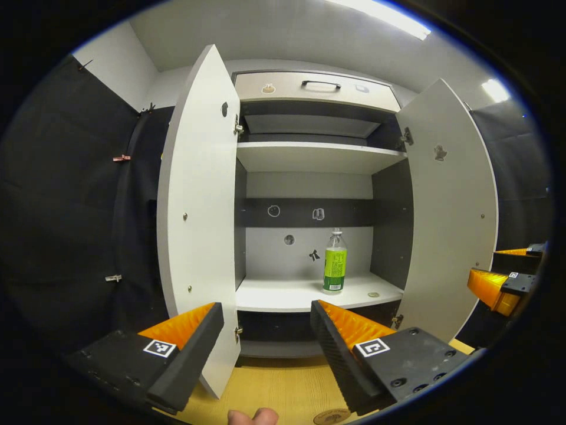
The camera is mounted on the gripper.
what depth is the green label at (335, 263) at 49.3 cm
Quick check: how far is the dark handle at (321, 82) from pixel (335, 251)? 55.5 cm
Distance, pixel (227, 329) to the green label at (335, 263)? 33.8 cm
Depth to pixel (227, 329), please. 30.8 cm
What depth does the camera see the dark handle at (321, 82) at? 41.9 cm
